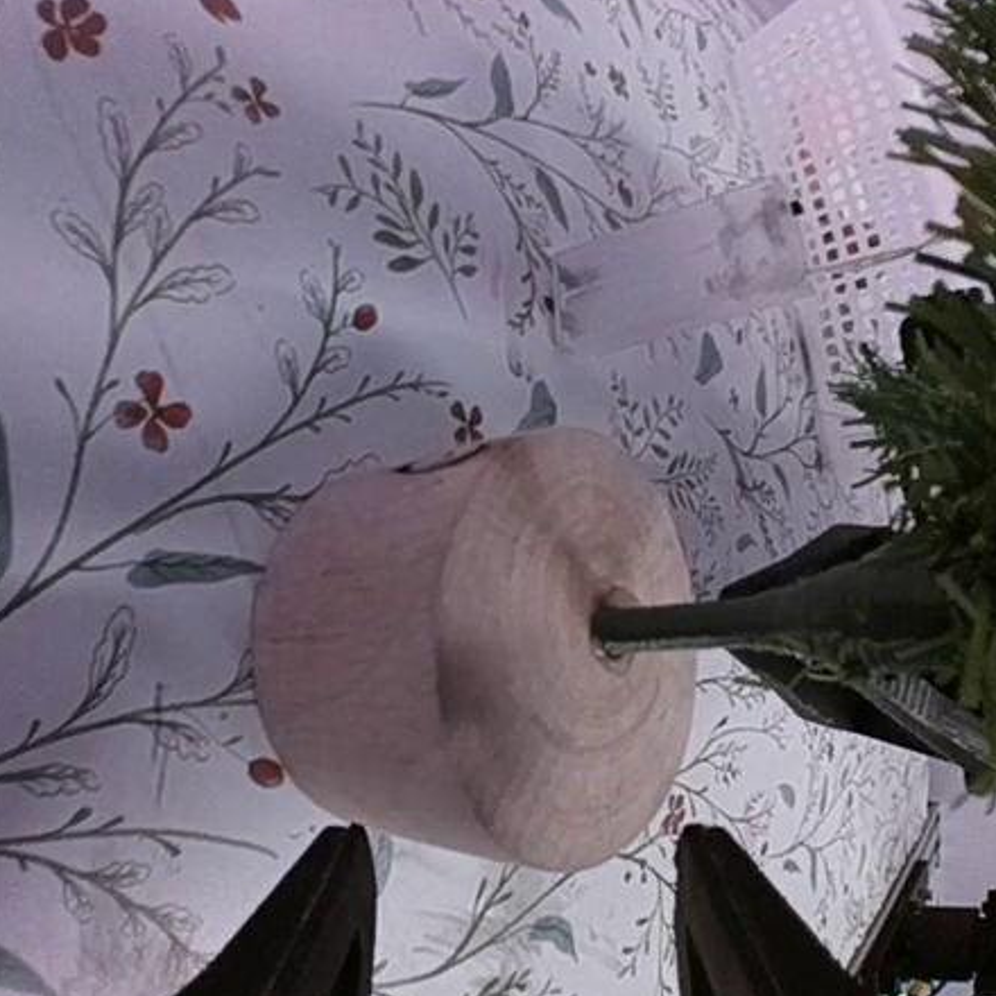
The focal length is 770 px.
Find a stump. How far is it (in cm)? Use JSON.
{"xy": [462, 641], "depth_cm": 11.0}
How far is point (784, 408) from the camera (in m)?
0.387
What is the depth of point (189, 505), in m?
0.128
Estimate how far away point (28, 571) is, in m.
0.103
